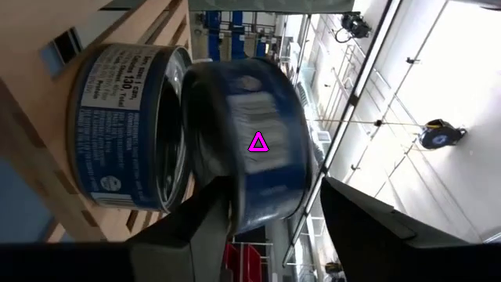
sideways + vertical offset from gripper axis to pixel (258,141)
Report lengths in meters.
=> left by 0.008 and up by 0.021
